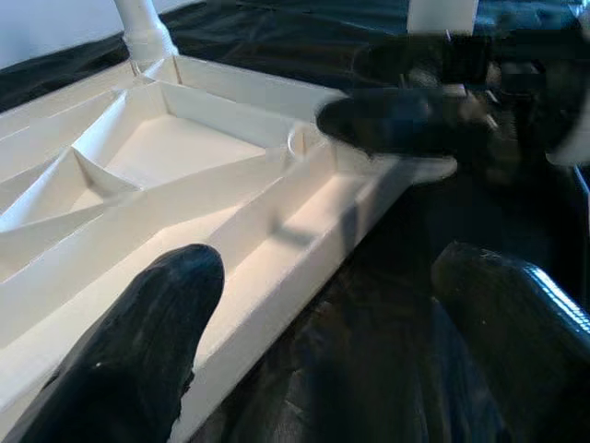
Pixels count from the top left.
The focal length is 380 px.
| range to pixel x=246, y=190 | 23.3 cm |
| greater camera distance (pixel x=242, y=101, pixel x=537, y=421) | pixel x=242, y=101 |
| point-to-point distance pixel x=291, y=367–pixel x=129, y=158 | 22.0 cm |
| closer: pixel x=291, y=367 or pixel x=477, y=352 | pixel x=477, y=352 |
